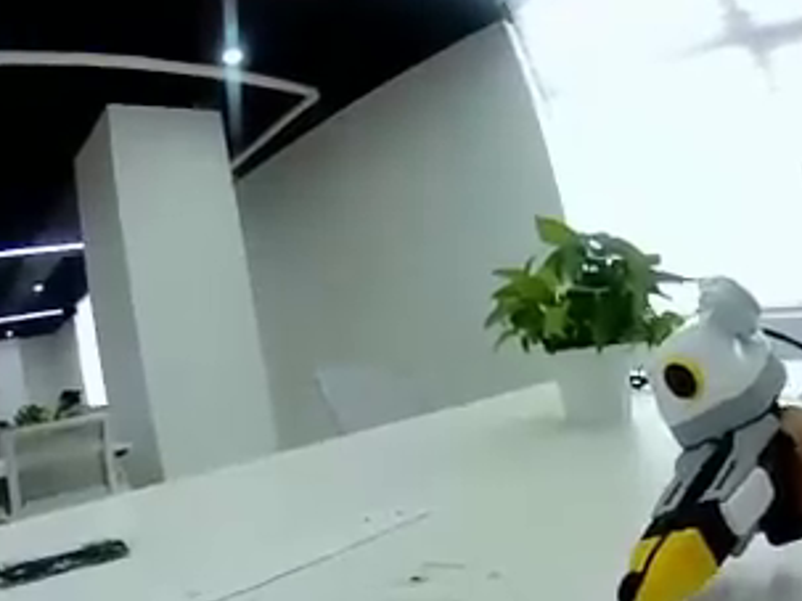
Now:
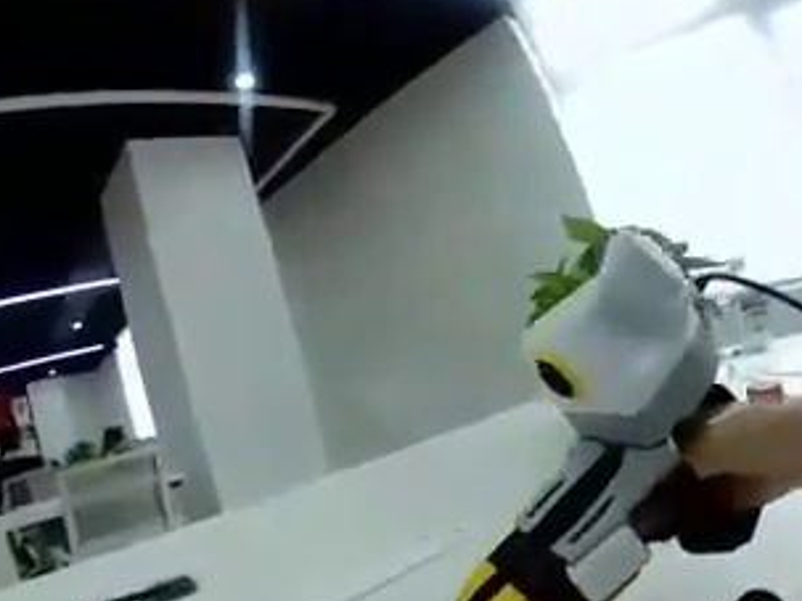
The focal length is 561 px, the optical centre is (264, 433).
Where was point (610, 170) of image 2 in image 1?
[590, 179]
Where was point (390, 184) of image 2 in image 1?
[366, 173]
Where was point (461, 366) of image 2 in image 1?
[419, 360]
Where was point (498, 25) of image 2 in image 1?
[495, 28]
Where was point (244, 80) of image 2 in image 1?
[232, 56]
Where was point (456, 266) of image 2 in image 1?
[424, 260]
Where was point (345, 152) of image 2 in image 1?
[324, 138]
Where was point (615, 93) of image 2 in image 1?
[603, 108]
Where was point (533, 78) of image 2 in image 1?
[522, 83]
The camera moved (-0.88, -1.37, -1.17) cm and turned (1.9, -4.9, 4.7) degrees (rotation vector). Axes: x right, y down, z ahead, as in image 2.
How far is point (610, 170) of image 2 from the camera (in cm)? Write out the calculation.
Match in image 1: (590, 179)
Lens distortion: too large to triangulate
Estimated depth ≈ 193.5 cm
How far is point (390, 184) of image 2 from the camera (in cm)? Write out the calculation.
Match in image 1: (366, 173)
Lens distortion: too large to triangulate
Estimated depth ≈ 297.6 cm
